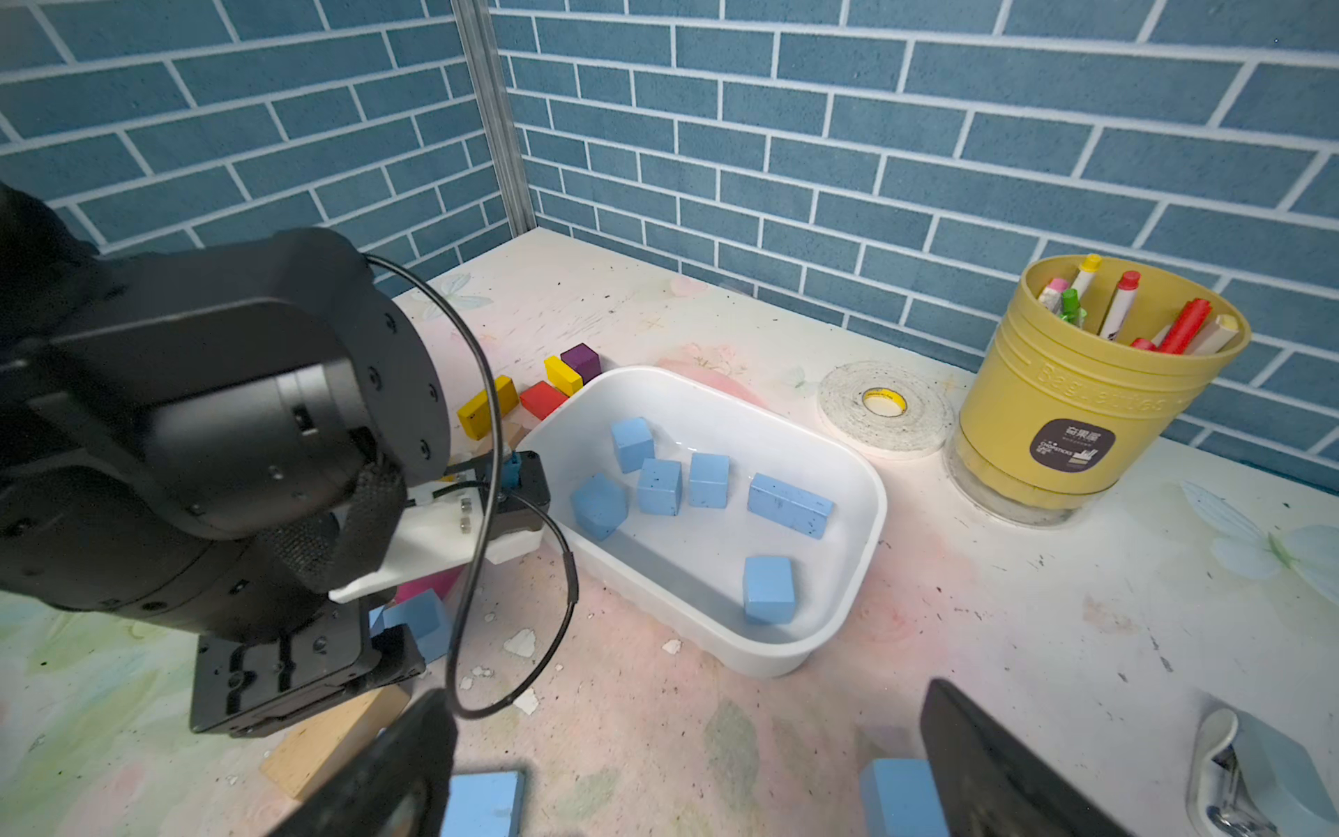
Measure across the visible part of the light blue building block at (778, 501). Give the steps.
Real span: about 6.1 cm
Edge pixels: (749, 490), (827, 521)
Span in pixels = sqrt((827 - 749)^2 + (521 - 490)^2) = 84 px
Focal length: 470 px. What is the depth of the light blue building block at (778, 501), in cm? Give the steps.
Distance from the camera = focal length * real span / span in pixels = 470 * 6.1 / 84 = 34.1 cm
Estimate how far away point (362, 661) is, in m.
0.194
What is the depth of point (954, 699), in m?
0.085
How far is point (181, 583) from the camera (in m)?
0.153
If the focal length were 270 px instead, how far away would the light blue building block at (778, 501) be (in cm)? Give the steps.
Distance from the camera = focal length * real span / span in pixels = 270 * 6.1 / 84 = 19.6 cm
